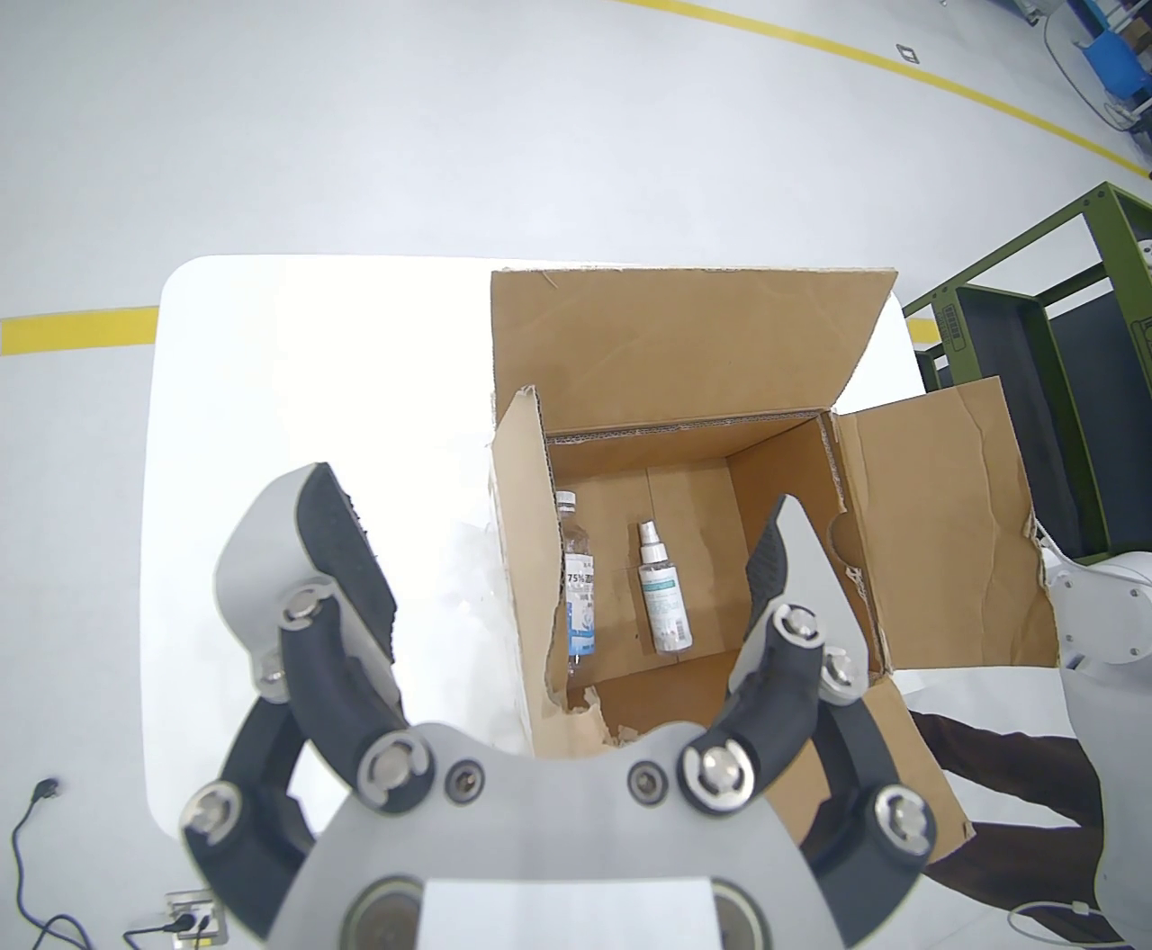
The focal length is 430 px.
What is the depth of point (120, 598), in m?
0.876
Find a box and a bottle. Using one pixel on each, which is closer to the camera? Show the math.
Box: pixel (673, 397), depth ≈ 32.9 cm
Bottle: pixel (661, 592), depth ≈ 44.4 cm
Compare the depths: 32.9 < 44.4
Closer to the camera: box
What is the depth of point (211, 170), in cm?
109.5
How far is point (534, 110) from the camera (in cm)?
137.3
